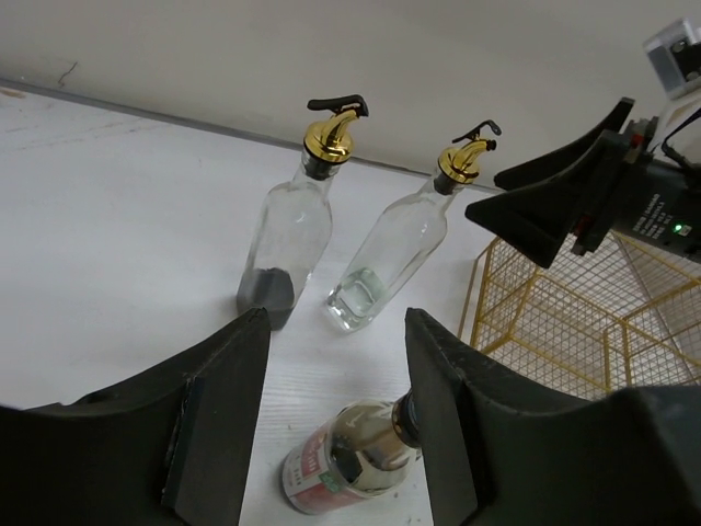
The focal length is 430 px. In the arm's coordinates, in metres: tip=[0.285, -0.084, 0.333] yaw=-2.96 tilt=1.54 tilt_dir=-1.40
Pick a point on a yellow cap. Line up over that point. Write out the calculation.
Yellow cap: pixel (326, 139)
Where the gripper would land: (227, 484)
Error right in the image ≈ 0.006 m
Error up in the image ≈ 0.166 m
Image right, in the arm's axes = (cos(yaw), sin(yaw)) = (cos(-2.96), sin(-2.96)) = (-0.984, -0.181)
Image up, in the arm's axes = (-sin(yaw), cos(yaw)) = (0.181, -0.984)
Move = error right · image right + error up · image up = 0.006 · (-0.984, -0.181) + 0.166 · (0.181, -0.984) = (0.024, -0.164) m
Target = tip + move = (0.285, -0.084) + (0.024, -0.164) = (0.309, -0.248) m
Distance to move = √(0.024² + (-0.164)²) = 0.166 m
Lined up before moving (within 0.02 m)? 0.166 ≥ 0.02, so no
